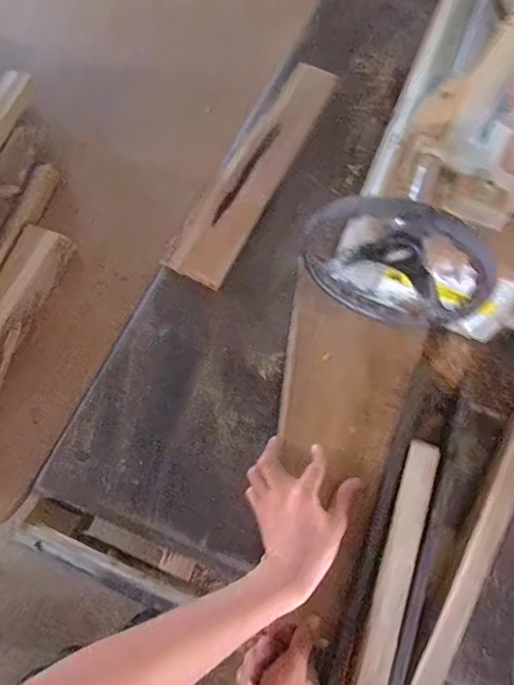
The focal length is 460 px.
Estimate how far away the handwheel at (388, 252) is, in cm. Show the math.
Endpoints: (302, 256), (496, 266)
Physical size ≈ 20.4 cm
Size in the image = √((496 - 302)² + (266 - 256)²) = 194 px
Distance from the camera = focal length × physical size / size in the image = 460 × 20.4 / 194 = 48.4 cm
